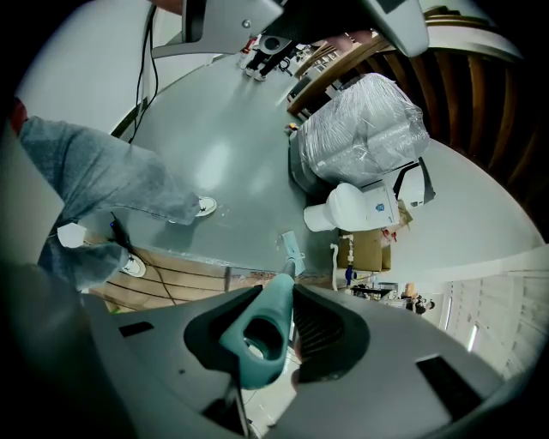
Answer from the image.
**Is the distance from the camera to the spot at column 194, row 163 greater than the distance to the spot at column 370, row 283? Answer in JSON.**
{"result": false}

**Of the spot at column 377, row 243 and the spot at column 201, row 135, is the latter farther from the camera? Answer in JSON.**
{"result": false}

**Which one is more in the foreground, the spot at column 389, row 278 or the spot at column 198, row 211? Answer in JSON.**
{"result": "spot at column 198, row 211"}

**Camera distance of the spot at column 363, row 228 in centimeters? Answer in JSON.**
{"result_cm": 114.8}

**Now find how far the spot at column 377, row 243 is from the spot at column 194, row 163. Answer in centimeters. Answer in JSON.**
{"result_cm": 200.7}

